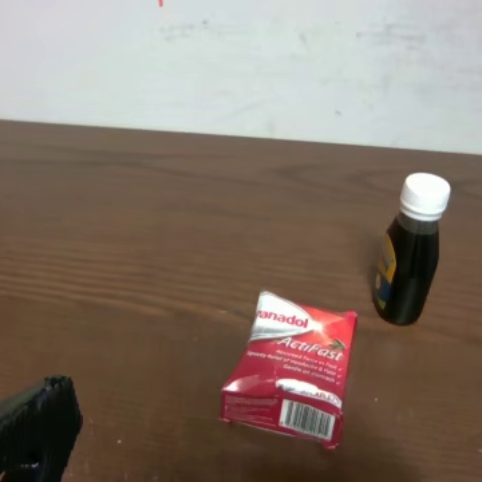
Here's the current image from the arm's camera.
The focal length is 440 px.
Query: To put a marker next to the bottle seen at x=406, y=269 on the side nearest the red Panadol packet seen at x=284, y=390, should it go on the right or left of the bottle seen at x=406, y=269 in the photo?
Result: Left.
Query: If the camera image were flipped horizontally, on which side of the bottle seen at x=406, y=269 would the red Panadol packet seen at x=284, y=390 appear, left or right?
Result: Right.
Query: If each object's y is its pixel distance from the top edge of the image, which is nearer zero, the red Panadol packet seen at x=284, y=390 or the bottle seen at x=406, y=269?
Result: The bottle.
